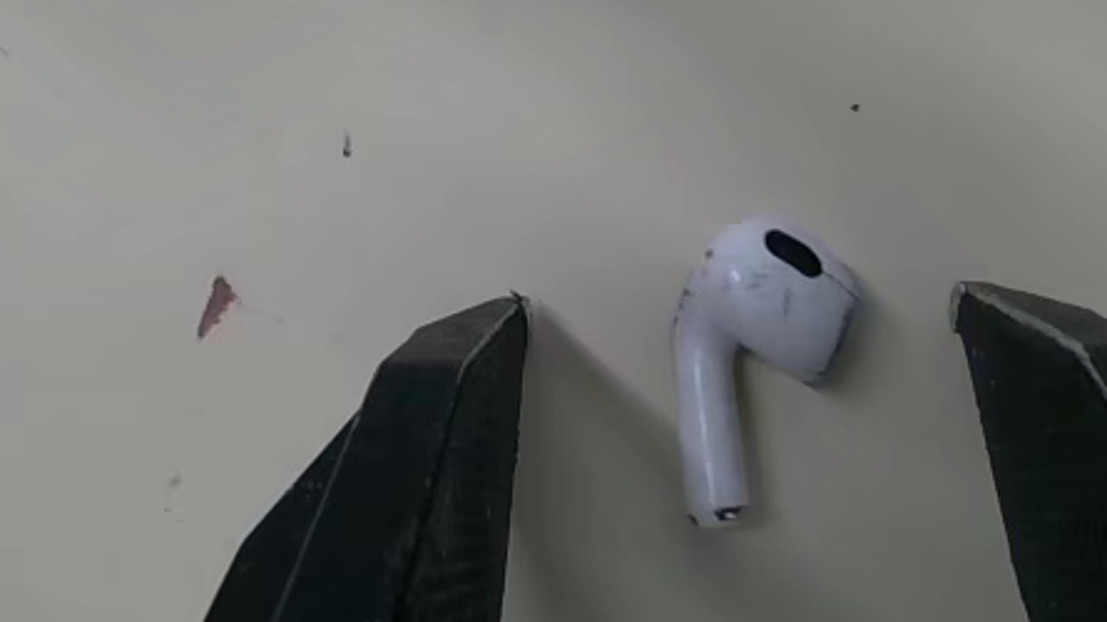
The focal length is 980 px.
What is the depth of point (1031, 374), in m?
0.084
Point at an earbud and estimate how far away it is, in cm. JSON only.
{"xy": [759, 307], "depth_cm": 9.8}
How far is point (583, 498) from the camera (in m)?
0.099
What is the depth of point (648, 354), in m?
0.103
